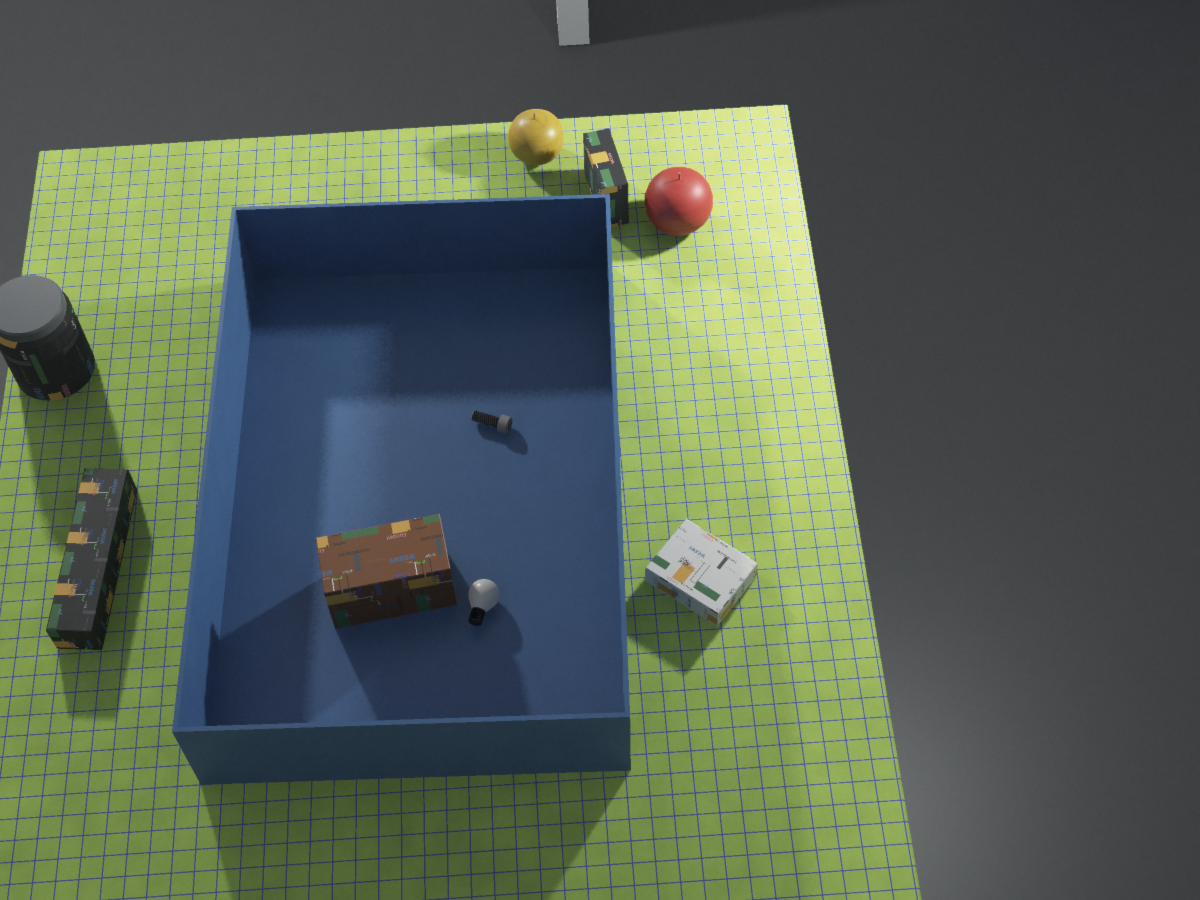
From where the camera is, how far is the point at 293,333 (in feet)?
6.28

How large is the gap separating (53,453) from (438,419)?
40.3 centimetres

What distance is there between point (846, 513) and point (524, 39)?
75.41 inches

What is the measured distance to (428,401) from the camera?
186.2cm

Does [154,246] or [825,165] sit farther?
[825,165]

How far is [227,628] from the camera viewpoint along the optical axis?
1.72 m

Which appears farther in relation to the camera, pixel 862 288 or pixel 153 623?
pixel 862 288

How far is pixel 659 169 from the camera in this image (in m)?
2.04

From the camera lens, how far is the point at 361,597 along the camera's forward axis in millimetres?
1676

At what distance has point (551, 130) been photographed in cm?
200.2

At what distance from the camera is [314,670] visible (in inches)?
66.66

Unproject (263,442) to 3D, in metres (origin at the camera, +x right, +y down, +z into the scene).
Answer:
(-0.352, -0.008, 1.838)

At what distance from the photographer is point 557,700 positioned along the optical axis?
1671mm

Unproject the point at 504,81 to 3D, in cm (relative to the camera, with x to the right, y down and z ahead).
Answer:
(-18.4, -70.8, 338.1)

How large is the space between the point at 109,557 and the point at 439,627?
13.07 inches

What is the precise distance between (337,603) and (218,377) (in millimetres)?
264

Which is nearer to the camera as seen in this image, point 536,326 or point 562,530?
point 562,530
